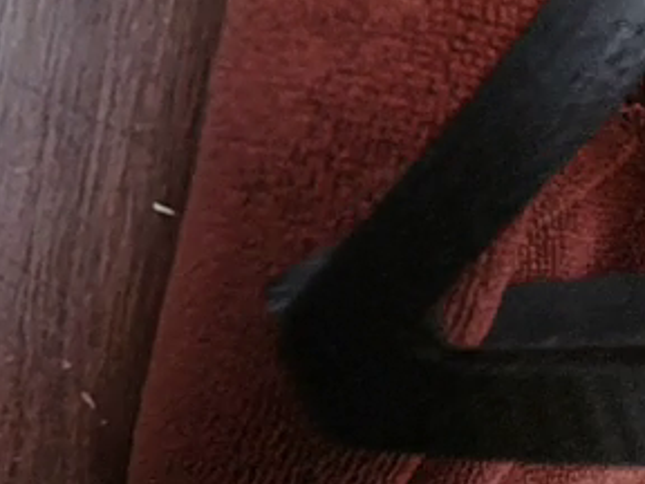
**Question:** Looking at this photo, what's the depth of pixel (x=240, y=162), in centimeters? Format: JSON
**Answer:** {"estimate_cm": 8.1}

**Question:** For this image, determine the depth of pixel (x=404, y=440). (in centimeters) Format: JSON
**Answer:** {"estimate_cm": 7.0}

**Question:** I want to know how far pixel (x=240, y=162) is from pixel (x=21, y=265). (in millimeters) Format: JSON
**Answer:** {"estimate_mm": 36}

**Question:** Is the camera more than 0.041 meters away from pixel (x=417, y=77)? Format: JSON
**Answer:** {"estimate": true}

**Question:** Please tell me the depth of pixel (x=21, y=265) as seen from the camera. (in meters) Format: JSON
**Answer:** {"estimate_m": 0.095}

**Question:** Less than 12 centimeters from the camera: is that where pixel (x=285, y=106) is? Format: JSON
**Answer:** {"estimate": true}

